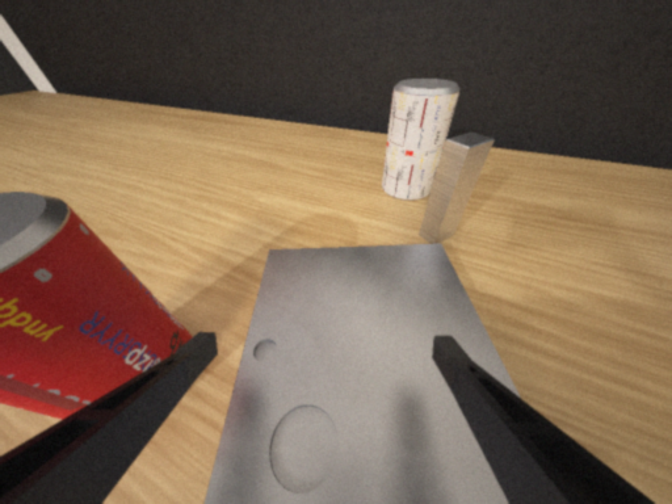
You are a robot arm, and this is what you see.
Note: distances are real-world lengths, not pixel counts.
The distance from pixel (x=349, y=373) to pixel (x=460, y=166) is 6.8 inches.
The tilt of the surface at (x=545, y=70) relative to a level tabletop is 90 degrees.
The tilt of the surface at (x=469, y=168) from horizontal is 89 degrees.
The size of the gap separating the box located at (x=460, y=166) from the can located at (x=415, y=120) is 2.0 inches.
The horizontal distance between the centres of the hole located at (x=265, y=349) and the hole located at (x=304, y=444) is 2.2 inches.
